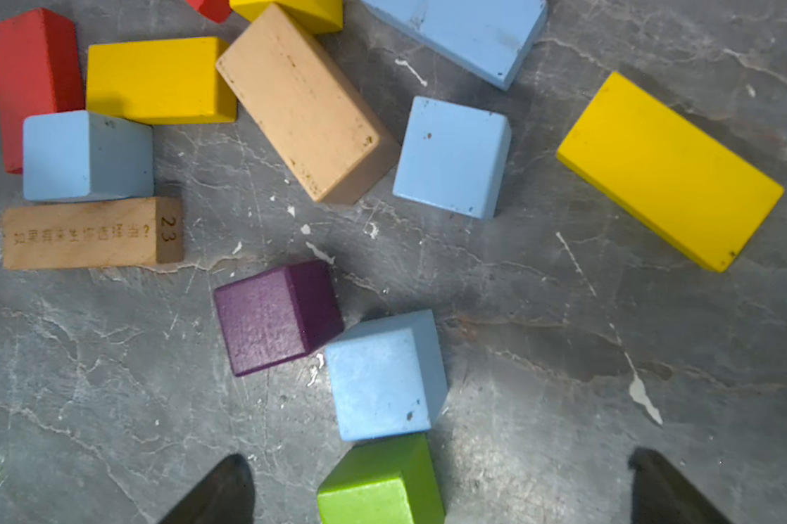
Which horizontal and vertical shift centers the end effector on the blue cube at (457, 142)?
(A) 0.4 centimetres right, 4.0 centimetres down
(B) 0.4 centimetres right, 4.0 centimetres up
-> (B)
What does the arm have to do, in the gripper's frame, to bring its fingertips to the yellow brick at (677, 180)?
(A) 7.2 centimetres left, 3.0 centimetres up, 7.0 centimetres forward
(B) 7.2 centimetres left, 3.0 centimetres down, 7.0 centimetres forward
(C) 7.2 centimetres right, 3.0 centimetres down, 7.0 centimetres forward
(D) 7.2 centimetres right, 3.0 centimetres up, 7.0 centimetres forward
-> (D)
How far is the blue block at (386, 371) beyond where the jaws currently end, along the gripper axis?
(A) 4.7 centimetres
(B) 7.4 centimetres
(C) 11.9 centimetres
-> (A)
Is the arm lined up on the blue block at (386, 371), give or take 1 centimetre?
(A) Yes
(B) No
-> (B)
How far is the blue cube at (457, 142) beyond where the jaws currently end, along the gripper axis?
(A) 13.2 centimetres
(B) 23.7 centimetres
(C) 7.4 centimetres
(D) 4.1 centimetres
-> (C)
